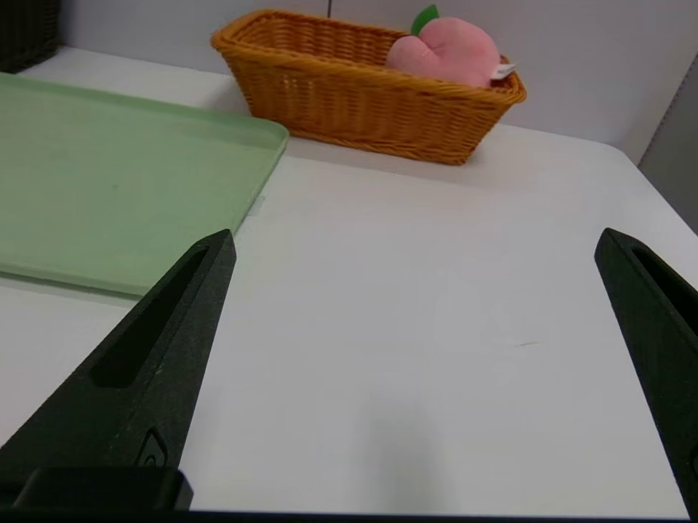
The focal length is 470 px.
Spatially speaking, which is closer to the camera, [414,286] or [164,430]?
[164,430]

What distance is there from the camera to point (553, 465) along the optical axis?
0.709 feet

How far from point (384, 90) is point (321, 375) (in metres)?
0.28

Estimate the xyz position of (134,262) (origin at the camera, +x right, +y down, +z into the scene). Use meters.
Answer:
(-0.131, 0.001, 0.294)

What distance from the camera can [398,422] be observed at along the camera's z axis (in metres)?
0.23

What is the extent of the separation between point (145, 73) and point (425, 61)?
0.33 metres

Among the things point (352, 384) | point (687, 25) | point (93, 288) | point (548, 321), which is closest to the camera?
point (352, 384)

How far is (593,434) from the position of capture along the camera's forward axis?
23.3 cm

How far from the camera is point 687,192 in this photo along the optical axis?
60.0cm

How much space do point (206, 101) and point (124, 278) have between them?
299 millimetres

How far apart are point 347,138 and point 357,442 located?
327 mm

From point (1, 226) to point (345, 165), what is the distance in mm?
263

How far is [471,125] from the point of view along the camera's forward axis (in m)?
0.43

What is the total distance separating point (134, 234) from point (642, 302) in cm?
30.1

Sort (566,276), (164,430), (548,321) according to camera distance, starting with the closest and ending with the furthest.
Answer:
(164,430) → (548,321) → (566,276)

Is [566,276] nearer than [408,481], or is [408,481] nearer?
[408,481]

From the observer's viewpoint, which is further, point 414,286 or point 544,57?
point 544,57

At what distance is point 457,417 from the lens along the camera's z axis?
0.23 metres

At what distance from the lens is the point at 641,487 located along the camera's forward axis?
0.21 m

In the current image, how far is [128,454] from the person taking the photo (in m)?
0.07

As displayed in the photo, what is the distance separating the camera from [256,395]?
0.753ft

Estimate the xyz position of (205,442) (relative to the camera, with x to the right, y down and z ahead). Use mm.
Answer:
(-62, 79, 207)

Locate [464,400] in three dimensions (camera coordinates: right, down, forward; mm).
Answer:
(60, 72, 241)
